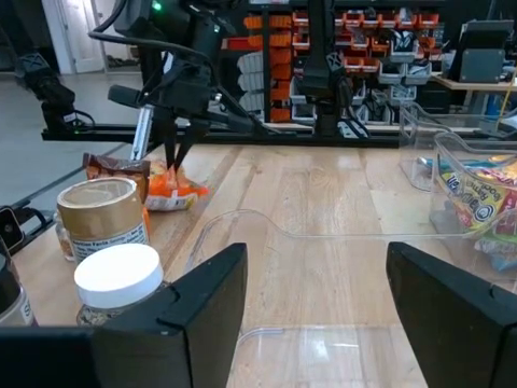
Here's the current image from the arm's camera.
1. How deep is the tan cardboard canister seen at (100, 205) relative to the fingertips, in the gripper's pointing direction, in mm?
approx. 141 millimeters
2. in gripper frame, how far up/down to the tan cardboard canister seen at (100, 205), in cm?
down: 4.0 centimeters
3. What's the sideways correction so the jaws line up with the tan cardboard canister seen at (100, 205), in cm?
left: 14.4 centimeters
